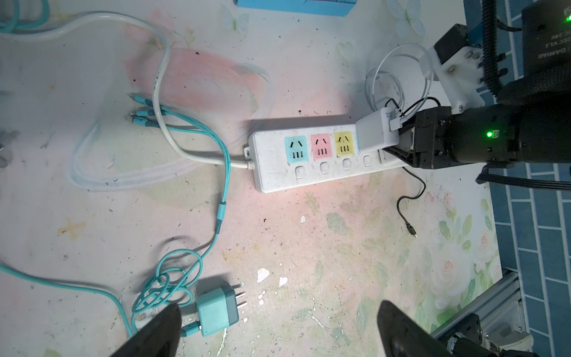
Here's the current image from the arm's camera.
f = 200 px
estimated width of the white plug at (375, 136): 2in
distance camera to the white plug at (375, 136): 11in
